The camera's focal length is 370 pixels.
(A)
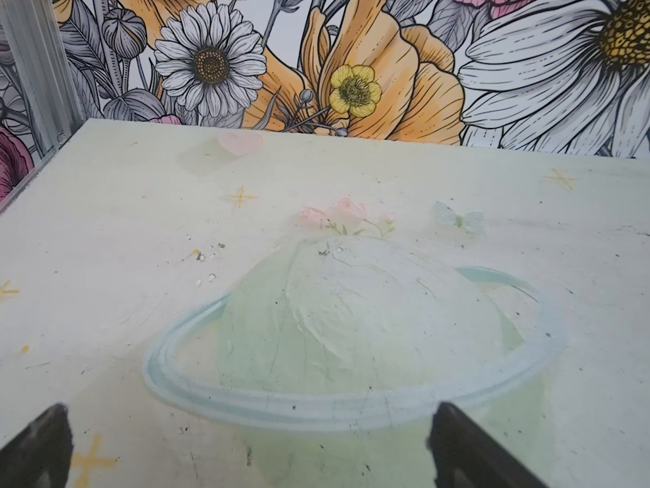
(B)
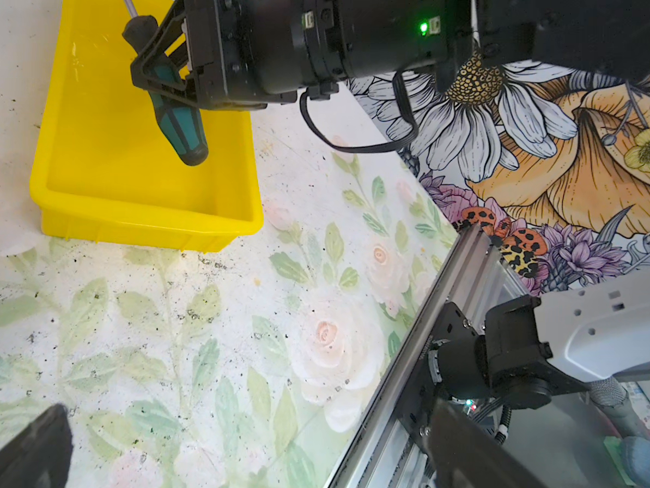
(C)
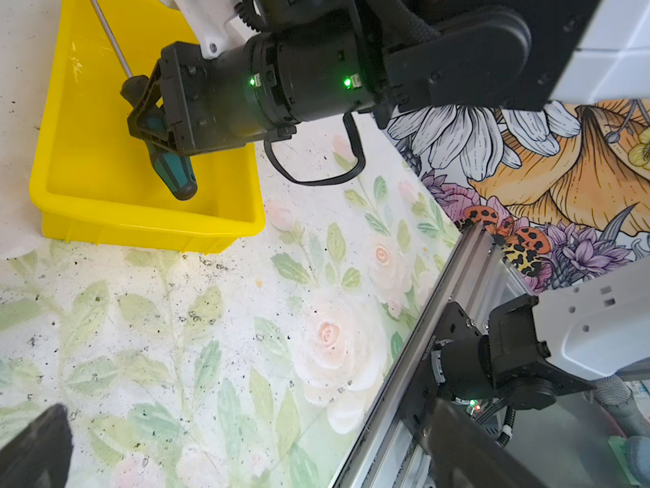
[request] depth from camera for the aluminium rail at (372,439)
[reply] 40.4 centimeters
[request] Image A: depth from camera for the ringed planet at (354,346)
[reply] 25.2 centimeters
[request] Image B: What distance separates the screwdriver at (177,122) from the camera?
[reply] 25.0 centimeters
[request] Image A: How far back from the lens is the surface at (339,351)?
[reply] 24.7 centimeters
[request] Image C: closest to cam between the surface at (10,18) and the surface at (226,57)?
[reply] the surface at (226,57)
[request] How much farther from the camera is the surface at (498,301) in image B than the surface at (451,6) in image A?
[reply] 27.0 centimeters
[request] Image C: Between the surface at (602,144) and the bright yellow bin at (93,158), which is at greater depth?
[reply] the surface at (602,144)
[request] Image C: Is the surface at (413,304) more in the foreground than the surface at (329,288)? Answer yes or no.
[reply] no
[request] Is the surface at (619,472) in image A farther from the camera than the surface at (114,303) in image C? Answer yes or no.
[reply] no
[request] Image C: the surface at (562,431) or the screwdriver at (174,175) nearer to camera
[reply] the screwdriver at (174,175)
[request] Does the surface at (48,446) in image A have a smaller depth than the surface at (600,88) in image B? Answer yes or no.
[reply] yes
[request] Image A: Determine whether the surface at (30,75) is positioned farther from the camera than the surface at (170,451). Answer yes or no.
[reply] yes
